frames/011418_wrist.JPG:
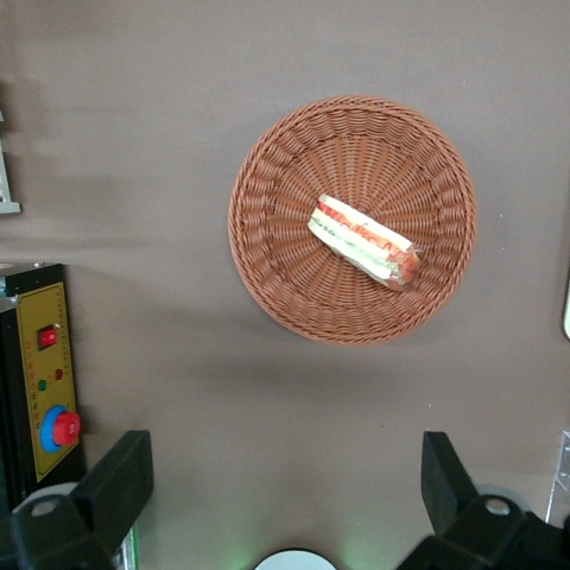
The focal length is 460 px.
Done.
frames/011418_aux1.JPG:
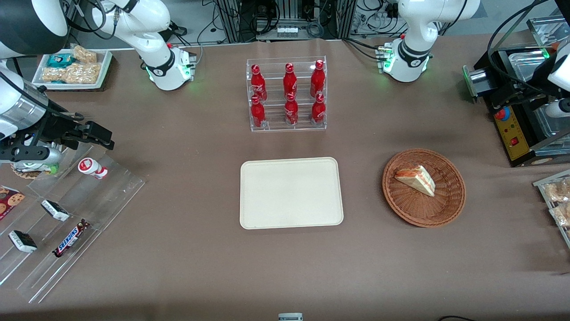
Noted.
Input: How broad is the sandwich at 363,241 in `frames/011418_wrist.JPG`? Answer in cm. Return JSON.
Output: {"value_cm": 5.6}
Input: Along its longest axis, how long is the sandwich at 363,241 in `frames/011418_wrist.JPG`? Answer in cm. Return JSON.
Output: {"value_cm": 14.3}
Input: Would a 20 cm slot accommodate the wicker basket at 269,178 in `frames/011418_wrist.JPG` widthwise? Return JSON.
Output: {"value": false}
